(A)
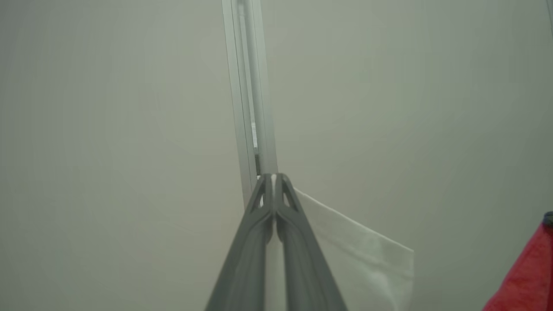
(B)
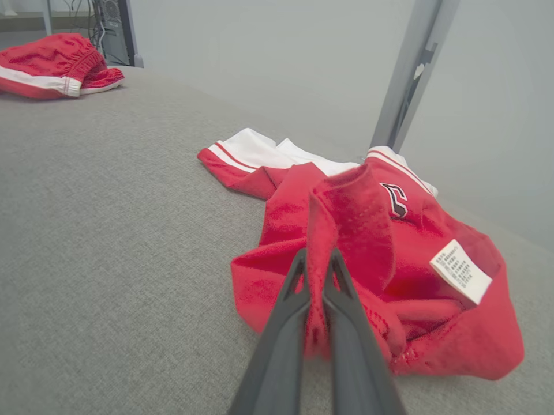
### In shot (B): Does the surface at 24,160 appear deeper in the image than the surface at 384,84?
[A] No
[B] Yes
A

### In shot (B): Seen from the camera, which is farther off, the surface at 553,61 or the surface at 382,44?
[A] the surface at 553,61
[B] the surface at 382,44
B

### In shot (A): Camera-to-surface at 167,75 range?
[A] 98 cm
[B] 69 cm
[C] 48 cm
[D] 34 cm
D

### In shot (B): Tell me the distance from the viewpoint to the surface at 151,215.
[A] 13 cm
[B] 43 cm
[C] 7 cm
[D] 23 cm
D

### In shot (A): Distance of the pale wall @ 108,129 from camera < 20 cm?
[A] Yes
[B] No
B

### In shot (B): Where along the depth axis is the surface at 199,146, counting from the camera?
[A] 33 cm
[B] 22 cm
A

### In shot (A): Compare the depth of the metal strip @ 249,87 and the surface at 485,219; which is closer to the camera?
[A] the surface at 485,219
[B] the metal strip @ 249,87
B

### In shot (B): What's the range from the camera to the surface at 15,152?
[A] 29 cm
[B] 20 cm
A

